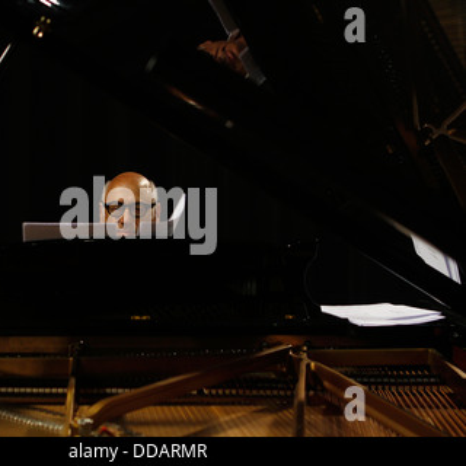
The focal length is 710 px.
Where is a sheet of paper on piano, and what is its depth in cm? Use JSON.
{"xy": [93, 227], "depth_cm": 207.9}
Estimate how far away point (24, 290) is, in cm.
164.9
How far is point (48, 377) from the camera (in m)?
1.47
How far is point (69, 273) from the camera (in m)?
1.63
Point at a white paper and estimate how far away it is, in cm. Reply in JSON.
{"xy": [383, 313], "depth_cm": 168.7}
